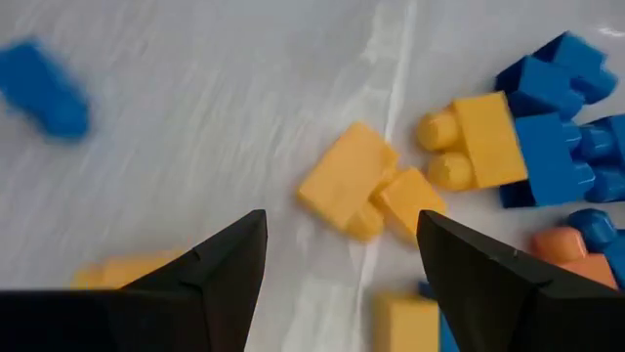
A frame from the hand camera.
Which way in the image should the yellow brick at x=358, y=161 be dragged so it ends up nearer the blue block at x=37, y=89, right or left?
left
Suppose the image were accidentally flipped horizontally. Would the yellow brick at x=358, y=161 then show up to the right or left of the yellow block at x=467, y=131?
right
Someone facing the camera is told to glance toward the yellow block at x=467, y=131. With 12 o'clock straight ahead, should they glance nearer 3 o'clock or 9 o'clock?
9 o'clock
If this image were split down the middle into two tiles, which tile would hold the blue block at x=37, y=89, left or right?
left
